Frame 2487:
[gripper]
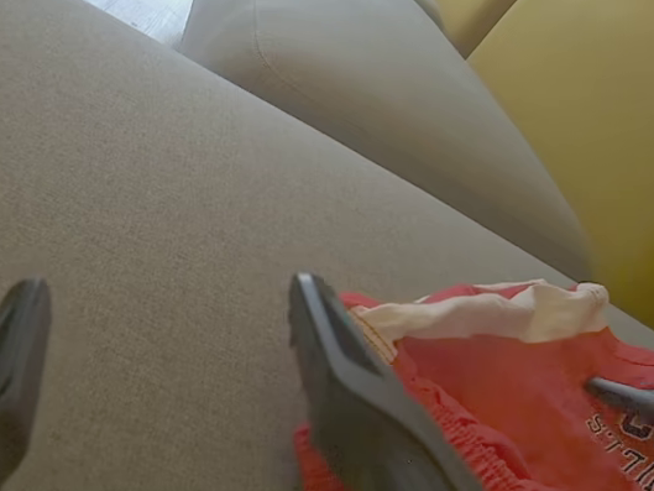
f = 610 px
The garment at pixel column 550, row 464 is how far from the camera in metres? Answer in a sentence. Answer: The estimated depth of the garment at pixel column 550, row 464 from the camera is 0.31 meters.
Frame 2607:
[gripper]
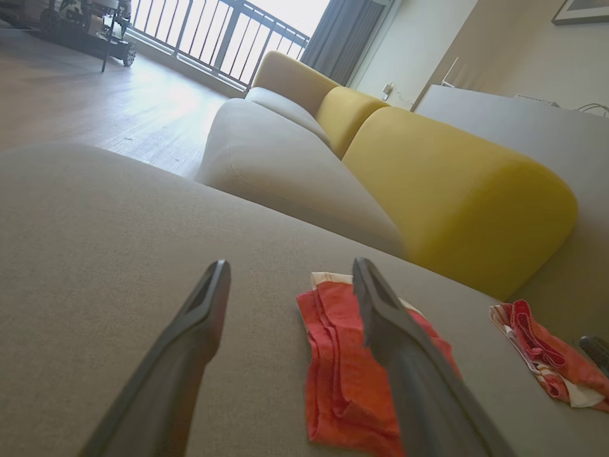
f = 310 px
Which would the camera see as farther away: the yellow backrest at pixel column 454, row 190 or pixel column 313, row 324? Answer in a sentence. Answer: Checking the yellow backrest at pixel column 454, row 190 against pixel column 313, row 324, the farther from the camera turns out to be the yellow backrest at pixel column 454, row 190.
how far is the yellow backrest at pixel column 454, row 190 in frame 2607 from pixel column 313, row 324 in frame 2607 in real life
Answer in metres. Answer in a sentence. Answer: From pixel column 313, row 324 in frame 2607 to the yellow backrest at pixel column 454, row 190 in frame 2607 it is 0.76 meters.
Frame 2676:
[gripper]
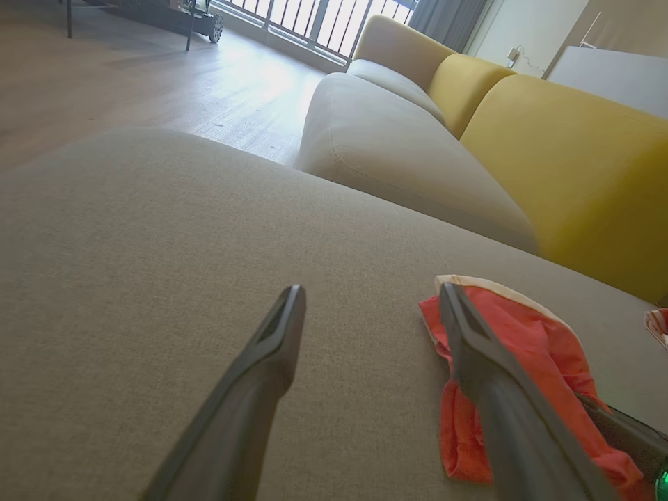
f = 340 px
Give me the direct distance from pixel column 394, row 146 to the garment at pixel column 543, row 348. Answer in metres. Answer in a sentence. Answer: The 3D distance between pixel column 394, row 146 and the garment at pixel column 543, row 348 comes to 0.67 meters.
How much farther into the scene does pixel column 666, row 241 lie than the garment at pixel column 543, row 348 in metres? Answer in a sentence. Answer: The depth gap between the garment at pixel column 543, row 348 and the farther pixel column 666, row 241 is 0.43 meters.
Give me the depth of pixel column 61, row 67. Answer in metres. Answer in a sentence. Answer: Pixel column 61, row 67 sits 1.39 meters from the camera.
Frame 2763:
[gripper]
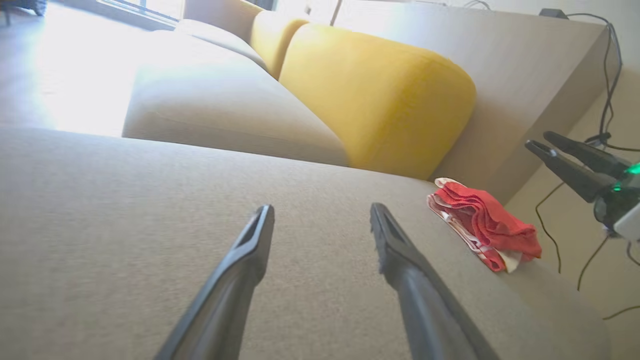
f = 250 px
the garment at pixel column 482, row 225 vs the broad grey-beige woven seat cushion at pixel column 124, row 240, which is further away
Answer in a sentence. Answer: Of the garment at pixel column 482, row 225 and the broad grey-beige woven seat cushion at pixel column 124, row 240, the one sitting further away is the garment.
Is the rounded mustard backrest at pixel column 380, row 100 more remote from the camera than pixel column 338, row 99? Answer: No.
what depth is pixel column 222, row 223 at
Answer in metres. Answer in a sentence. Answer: The camera's distance to pixel column 222, row 223 comes out to 0.23 meters.
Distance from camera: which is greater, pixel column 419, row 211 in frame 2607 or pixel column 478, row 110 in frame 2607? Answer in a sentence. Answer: Of pixel column 419, row 211 in frame 2607 and pixel column 478, row 110 in frame 2607, the more distant from the viewpoint is pixel column 478, row 110 in frame 2607.
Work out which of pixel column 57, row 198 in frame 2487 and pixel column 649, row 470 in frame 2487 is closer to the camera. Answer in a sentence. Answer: Of pixel column 57, row 198 in frame 2487 and pixel column 649, row 470 in frame 2487, the shallower in depth is pixel column 57, row 198 in frame 2487.
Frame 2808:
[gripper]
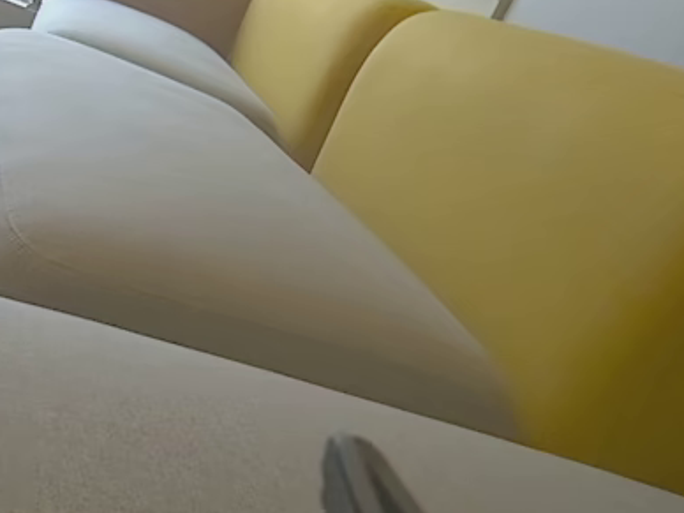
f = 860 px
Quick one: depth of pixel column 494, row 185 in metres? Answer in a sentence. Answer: Looking through the camera, pixel column 494, row 185 is about 1.21 meters away.
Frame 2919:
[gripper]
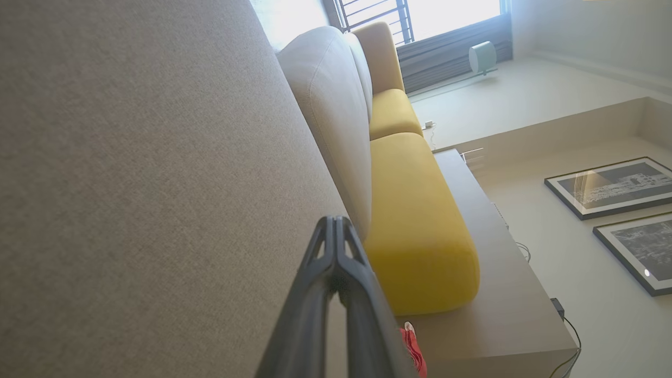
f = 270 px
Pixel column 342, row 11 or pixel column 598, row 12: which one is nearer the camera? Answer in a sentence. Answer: Between pixel column 342, row 11 and pixel column 598, row 12, the one closer to the camera is pixel column 598, row 12.
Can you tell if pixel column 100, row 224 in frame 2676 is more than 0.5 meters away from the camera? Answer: No.
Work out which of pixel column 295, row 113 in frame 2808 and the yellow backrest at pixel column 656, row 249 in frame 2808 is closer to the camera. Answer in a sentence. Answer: Comparing pixel column 295, row 113 in frame 2808 and the yellow backrest at pixel column 656, row 249 in frame 2808, the smaller distance from the camera belongs to the yellow backrest at pixel column 656, row 249 in frame 2808.
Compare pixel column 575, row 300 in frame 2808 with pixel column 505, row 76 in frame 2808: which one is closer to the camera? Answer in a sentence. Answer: Comparing how far pixel column 575, row 300 in frame 2808 and pixel column 505, row 76 in frame 2808 are from the camera, the nearer is pixel column 575, row 300 in frame 2808.
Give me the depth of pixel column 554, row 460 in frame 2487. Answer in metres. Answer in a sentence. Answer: Pixel column 554, row 460 in frame 2487 lies at roughly 0.31 meters from the camera.
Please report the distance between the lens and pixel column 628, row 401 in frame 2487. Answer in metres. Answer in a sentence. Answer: The camera is separated from pixel column 628, row 401 in frame 2487 by 0.38 meters.
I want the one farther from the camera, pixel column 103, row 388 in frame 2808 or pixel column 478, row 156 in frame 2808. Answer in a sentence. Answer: Of pixel column 103, row 388 in frame 2808 and pixel column 478, row 156 in frame 2808, the one sitting further away is pixel column 478, row 156 in frame 2808.
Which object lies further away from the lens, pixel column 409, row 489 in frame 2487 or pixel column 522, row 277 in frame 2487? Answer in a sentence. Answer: Comparing pixel column 522, row 277 in frame 2487 and pixel column 409, row 489 in frame 2487, the more distant object is pixel column 522, row 277 in frame 2487.
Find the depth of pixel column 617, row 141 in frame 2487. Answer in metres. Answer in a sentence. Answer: Pixel column 617, row 141 in frame 2487 appears at a camera distance of 1.08 meters.
